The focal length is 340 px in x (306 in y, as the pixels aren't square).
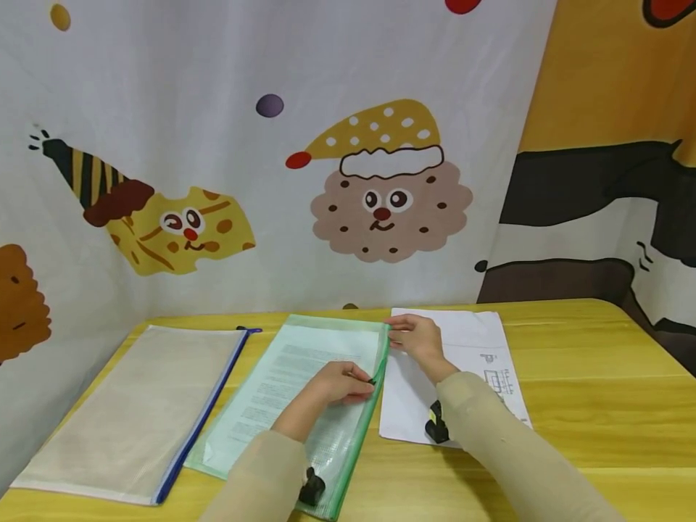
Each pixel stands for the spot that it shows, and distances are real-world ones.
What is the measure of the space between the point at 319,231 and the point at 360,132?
19.7cm

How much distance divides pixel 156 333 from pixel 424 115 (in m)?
0.668

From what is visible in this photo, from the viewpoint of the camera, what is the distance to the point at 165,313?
74.6cm

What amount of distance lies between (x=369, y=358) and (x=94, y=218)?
21.22 inches

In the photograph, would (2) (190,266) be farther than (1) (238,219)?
Yes

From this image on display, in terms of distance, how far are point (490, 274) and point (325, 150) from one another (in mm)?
426

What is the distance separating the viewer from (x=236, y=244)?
61.9cm

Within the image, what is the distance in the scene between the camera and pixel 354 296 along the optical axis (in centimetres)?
72.2

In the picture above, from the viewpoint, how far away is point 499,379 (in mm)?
567

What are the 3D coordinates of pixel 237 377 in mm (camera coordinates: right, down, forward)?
(-197, 228, 595)

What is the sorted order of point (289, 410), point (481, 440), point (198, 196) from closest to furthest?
point (481, 440), point (289, 410), point (198, 196)

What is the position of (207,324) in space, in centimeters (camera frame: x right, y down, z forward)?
(-31.8, 15.8, 75.7)

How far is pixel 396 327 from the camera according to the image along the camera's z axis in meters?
0.608

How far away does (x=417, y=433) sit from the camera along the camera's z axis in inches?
19.35

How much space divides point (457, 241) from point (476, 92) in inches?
10.55

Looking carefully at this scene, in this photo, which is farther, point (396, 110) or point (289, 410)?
point (396, 110)

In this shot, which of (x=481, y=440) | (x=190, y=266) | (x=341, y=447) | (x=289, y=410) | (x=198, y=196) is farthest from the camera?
(x=190, y=266)

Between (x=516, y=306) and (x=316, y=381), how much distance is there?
1.542ft

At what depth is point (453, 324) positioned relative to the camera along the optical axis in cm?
68.1

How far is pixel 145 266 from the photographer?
0.643 metres

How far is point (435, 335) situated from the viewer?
54.2cm

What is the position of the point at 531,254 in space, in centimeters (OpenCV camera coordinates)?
(35.0, -1.3, 66.3)
